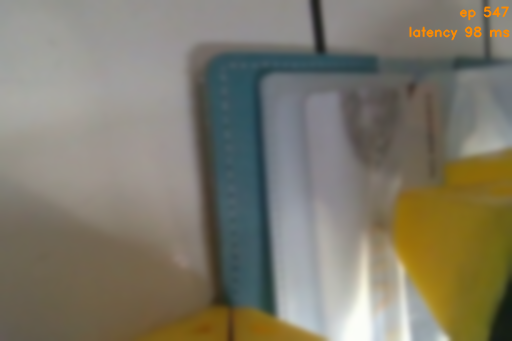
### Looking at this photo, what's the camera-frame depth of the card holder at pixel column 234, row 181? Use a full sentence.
From the viewpoint of this photo, the card holder at pixel column 234, row 181 is 8.8 cm away.

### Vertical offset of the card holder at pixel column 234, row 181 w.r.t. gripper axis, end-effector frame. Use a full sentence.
In the end effector frame, the vertical misalignment between the approach axis and the card holder at pixel column 234, row 181 is 3.3 cm up.

